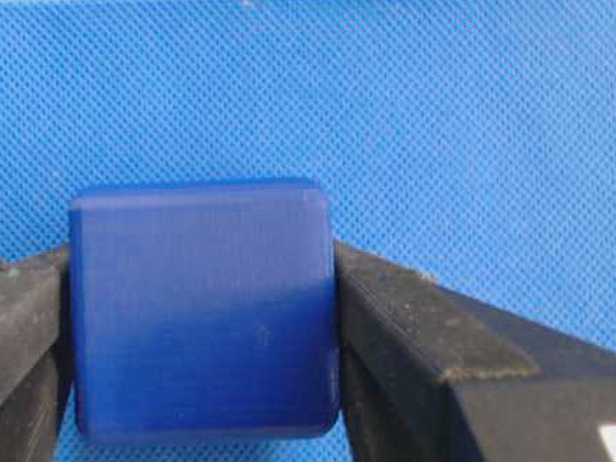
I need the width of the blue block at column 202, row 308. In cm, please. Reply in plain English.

The blue block at column 202, row 308 measures 4.1 cm across.

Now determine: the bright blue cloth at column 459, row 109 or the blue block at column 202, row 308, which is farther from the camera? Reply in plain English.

Of the bright blue cloth at column 459, row 109 and the blue block at column 202, row 308, the camera is farther from the bright blue cloth.

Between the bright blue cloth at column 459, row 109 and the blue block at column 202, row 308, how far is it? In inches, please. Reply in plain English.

Measured point to point, the blue block at column 202, row 308 and the bright blue cloth at column 459, row 109 are 3.0 in apart.

